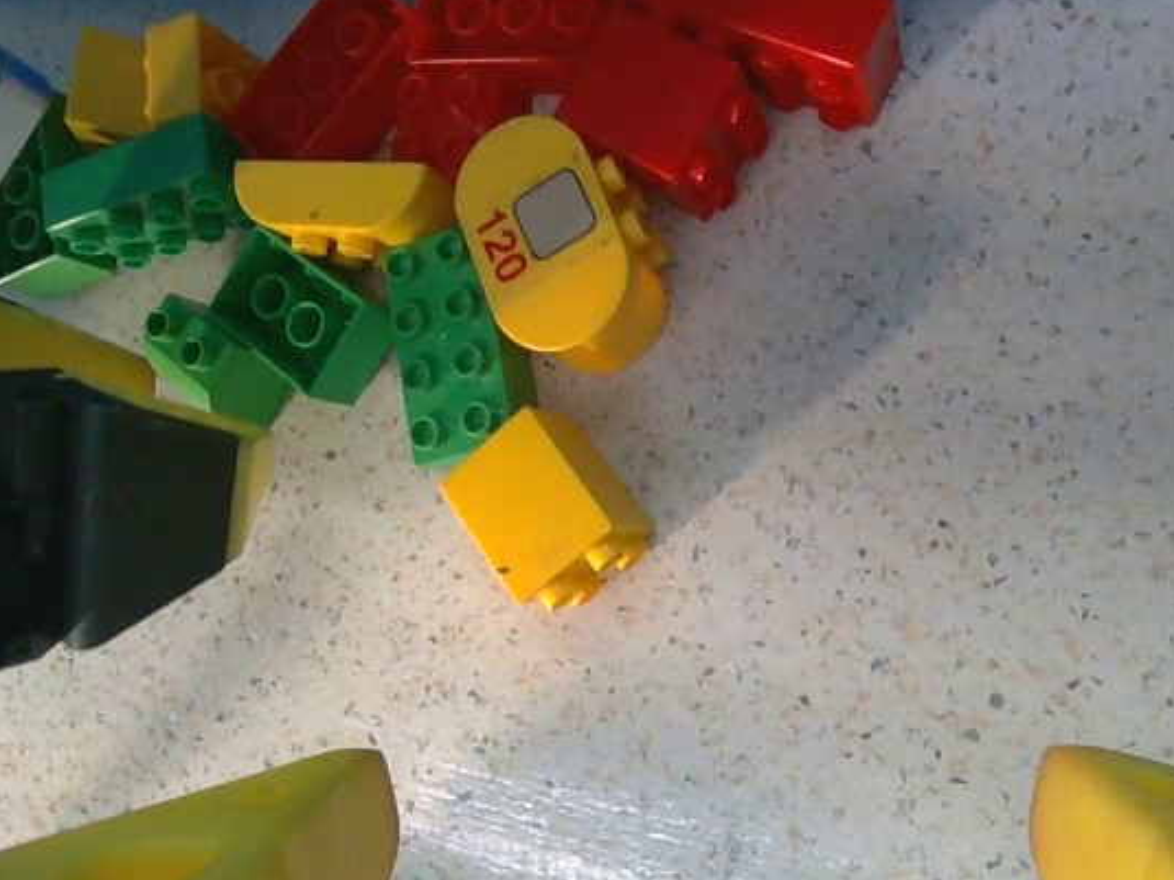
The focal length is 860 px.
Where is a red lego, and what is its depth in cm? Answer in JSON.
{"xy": [815, 36], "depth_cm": 19.9}
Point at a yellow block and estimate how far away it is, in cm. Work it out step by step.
Pixel: (536, 497)
Endpoints: (491, 434), (600, 583)
Size in pixels = sqrt((600 - 491)^2 + (583 - 434)^2) = 185 px
Physical size ≈ 4.7 cm
Distance from the camera = focal length * physical size / size in pixels = 860 * 4.7 / 185 = 21.8 cm
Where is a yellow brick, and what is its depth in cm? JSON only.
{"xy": [200, 69], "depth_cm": 25.3}
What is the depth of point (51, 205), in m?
0.26
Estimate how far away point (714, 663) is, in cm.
22.6
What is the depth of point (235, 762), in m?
0.27
